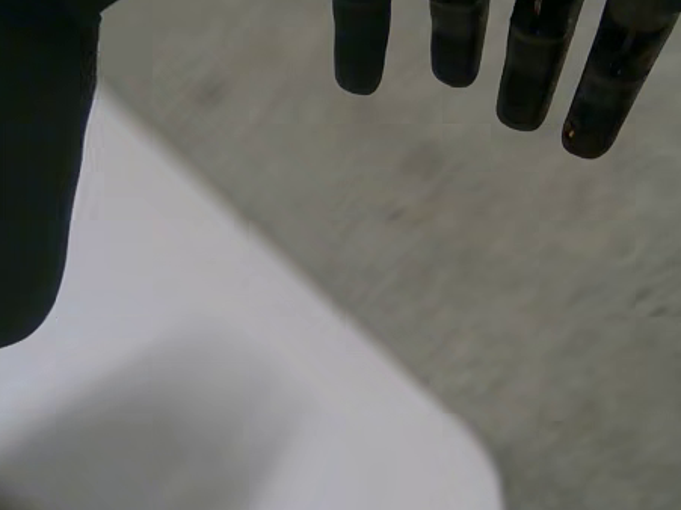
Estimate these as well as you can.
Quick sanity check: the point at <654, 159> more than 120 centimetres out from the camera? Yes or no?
no
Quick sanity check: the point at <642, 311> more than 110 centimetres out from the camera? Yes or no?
no
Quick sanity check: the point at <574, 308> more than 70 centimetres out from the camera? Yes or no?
no
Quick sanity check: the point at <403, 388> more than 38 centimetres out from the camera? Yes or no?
yes
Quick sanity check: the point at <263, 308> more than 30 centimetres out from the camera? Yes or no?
yes
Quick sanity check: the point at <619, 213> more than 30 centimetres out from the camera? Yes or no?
yes
